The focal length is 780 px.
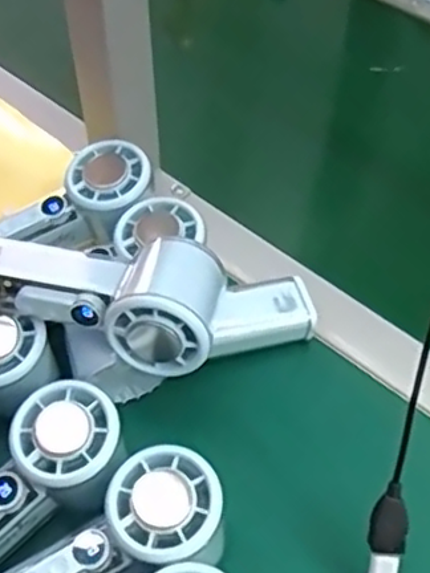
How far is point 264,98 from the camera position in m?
1.100

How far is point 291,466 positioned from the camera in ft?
1.585

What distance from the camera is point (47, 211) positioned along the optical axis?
510 millimetres

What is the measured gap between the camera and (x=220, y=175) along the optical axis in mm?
1207

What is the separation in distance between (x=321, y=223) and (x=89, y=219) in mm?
533

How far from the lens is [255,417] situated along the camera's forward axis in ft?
1.615

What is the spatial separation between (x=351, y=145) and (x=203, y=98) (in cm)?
28.2

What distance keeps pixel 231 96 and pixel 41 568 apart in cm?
83.4

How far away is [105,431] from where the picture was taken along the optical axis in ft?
1.345

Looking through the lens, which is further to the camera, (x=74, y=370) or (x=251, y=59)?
(x=251, y=59)

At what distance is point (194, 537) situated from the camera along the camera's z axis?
1.250 feet

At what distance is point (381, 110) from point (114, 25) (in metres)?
0.448

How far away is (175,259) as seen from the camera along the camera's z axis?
1.393 feet

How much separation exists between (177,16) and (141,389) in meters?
0.650

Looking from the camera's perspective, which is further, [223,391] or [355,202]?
[355,202]

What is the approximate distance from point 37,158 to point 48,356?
0.916 ft

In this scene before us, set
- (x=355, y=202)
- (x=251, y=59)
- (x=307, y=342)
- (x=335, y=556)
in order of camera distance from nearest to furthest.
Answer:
(x=335, y=556)
(x=307, y=342)
(x=355, y=202)
(x=251, y=59)

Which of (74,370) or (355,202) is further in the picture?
(355,202)

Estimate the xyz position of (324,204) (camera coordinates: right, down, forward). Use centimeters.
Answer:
(13.7, -10.3, 98.1)

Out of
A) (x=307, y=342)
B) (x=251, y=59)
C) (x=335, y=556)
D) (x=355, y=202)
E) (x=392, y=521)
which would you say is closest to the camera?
(x=392, y=521)

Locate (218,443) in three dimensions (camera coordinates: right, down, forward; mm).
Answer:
(2, 95, 481)

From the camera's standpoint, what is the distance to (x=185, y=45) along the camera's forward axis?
1022mm

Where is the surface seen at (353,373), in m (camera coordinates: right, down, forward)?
(0.088, 0.055, 0.505)
